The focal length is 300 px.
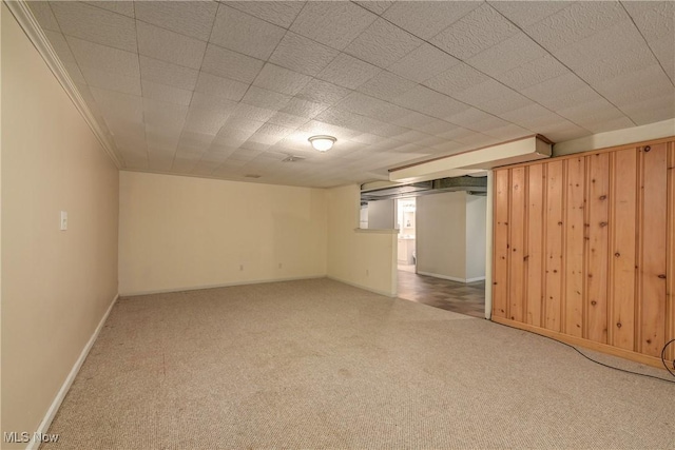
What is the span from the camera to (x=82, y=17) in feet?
4.67

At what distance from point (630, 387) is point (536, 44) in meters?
2.66

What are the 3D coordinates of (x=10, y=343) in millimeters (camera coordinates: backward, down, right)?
(-1372, 545, -1511)

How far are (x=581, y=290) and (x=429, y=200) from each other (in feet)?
16.5

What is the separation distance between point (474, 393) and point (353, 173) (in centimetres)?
384

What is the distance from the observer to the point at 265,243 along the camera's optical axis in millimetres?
6688

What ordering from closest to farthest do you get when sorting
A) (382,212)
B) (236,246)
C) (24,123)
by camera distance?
(24,123) < (236,246) < (382,212)

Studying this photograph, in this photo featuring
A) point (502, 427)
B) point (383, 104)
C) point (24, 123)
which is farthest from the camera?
point (383, 104)

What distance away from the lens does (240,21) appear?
1.45 m

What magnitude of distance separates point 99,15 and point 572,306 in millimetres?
4532

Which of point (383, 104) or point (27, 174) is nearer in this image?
point (27, 174)

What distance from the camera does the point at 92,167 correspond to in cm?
305

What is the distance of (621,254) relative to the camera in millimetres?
2920

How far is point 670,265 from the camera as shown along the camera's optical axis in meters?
2.65

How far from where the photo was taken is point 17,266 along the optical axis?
1.45m

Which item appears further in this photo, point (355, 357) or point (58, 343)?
point (355, 357)

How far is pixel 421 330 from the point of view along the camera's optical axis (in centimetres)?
361

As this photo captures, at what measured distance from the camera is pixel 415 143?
3436 mm

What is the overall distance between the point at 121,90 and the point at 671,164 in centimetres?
459

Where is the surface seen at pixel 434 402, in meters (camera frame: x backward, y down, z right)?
(-2.12, 1.26, 0.69)

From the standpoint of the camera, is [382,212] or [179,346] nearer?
[179,346]

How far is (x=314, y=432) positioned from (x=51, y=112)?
8.51ft

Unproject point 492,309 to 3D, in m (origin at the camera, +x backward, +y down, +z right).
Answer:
(-4.02, 1.14, 2.09)
